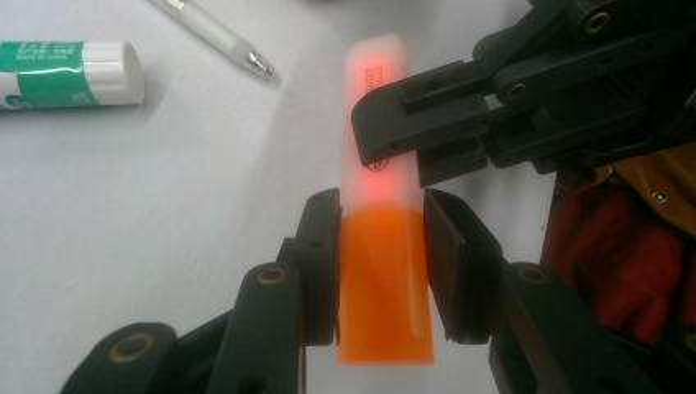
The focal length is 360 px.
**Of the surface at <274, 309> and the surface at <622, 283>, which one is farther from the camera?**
Between the surface at <622, 283> and the surface at <274, 309>, the object deeper in the scene is the surface at <622, 283>.

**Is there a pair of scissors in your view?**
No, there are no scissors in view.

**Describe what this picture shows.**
Dark gripper fingers are around an orange and whitish highlighter above a white surface, with another dark gripper reaching in from the right and a glue stick and pen lying nearby.

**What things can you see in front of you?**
I can see an orange and whitish highlighter, a green-and-white glue stick, a pen, dark gripper parts, and some red and brown material.

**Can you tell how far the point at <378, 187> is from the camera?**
The picture puts the point at <378, 187> at a depth of 9.1 cm.

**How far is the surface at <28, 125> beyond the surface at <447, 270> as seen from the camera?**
Along the optical axis, the surface at <28, 125> is offset behind the surface at <447, 270> by 6.9 cm.

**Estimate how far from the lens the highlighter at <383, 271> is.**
From where the picture was taken, the highlighter at <383, 271> is about 8.3 cm away.

